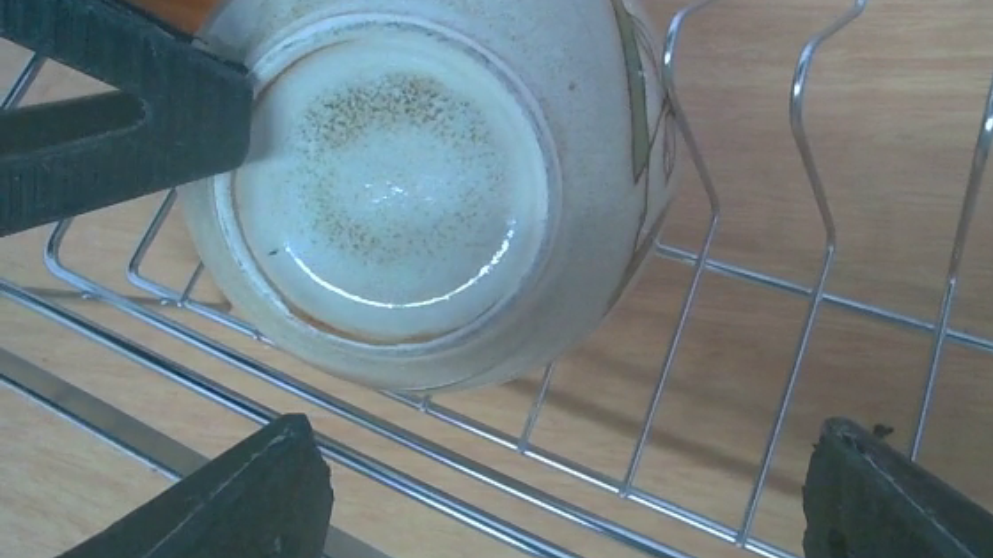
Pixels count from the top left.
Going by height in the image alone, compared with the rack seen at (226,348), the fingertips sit lower.
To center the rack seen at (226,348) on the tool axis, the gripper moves 0.118 meters left and 0.075 meters down.
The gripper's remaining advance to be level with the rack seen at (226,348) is 0.123 meters.
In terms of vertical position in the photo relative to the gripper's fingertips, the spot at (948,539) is further down.
